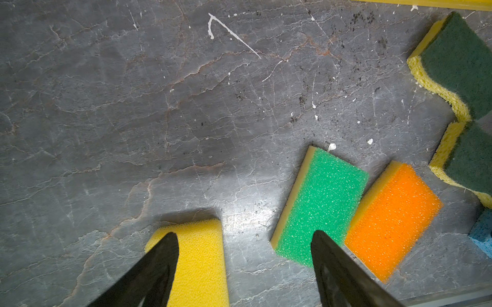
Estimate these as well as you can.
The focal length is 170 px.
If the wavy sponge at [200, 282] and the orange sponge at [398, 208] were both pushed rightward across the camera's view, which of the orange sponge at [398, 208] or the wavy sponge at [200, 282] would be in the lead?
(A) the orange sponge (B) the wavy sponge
(A)
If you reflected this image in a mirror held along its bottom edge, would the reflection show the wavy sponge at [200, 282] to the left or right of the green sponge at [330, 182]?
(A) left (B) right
(A)
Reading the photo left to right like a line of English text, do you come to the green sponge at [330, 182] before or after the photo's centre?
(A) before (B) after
(B)
